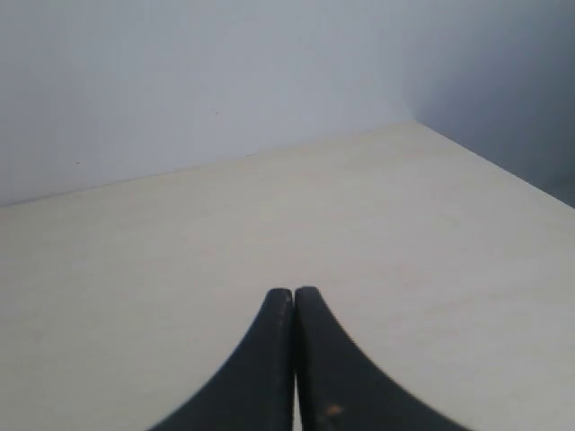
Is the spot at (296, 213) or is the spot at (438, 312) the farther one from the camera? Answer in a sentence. Of the two, the spot at (296, 213) and the spot at (438, 312), the farther is the spot at (296, 213).
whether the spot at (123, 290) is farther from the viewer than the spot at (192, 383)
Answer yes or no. Yes
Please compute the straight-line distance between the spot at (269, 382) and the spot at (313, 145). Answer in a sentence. The actual distance between the spot at (269, 382) and the spot at (313, 145) is close to 66.9 centimetres.
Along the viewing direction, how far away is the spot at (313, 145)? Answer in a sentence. Along the camera's viewing axis, the spot at (313, 145) is 73.1 centimetres out.
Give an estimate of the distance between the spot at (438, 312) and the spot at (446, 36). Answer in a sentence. Between the spot at (438, 312) and the spot at (446, 36), the distance is 47.8 centimetres.
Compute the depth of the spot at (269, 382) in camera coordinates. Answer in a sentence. The camera is separated from the spot at (269, 382) by 7.4 centimetres.
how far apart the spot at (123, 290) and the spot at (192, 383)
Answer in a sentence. A string stretched from the spot at (123, 290) to the spot at (192, 383) would measure 14.8 centimetres.
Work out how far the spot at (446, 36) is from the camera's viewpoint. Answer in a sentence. The spot at (446, 36) is at a depth of 68.4 centimetres.
